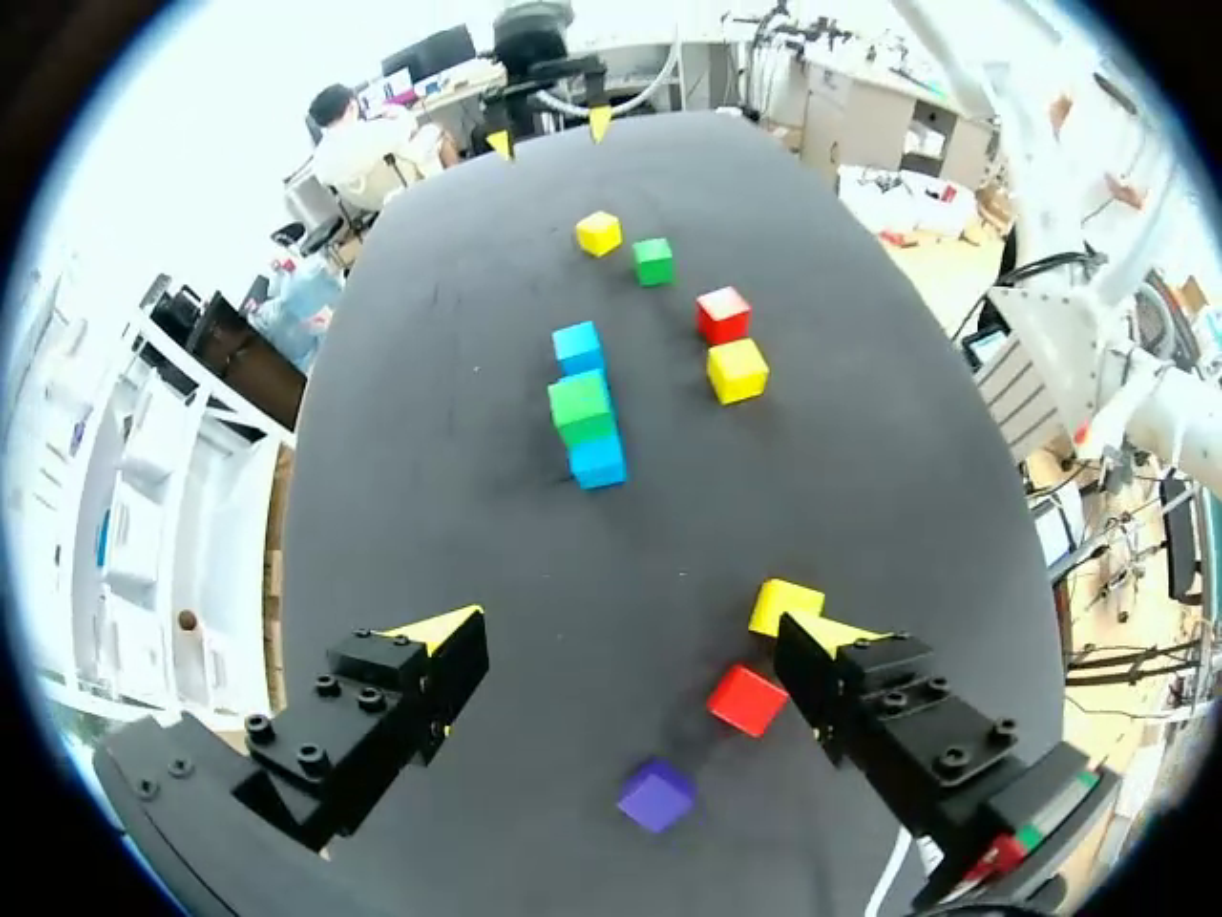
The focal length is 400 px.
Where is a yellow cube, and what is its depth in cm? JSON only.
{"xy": [736, 363], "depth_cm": 26.0}
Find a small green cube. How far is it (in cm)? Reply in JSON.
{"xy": [655, 262], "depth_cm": 31.5}
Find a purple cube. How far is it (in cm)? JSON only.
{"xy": [659, 793], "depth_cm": 16.5}
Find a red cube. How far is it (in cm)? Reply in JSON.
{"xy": [749, 702], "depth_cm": 18.1}
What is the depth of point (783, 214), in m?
0.37
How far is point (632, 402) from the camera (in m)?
0.29
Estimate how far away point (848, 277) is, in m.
0.32
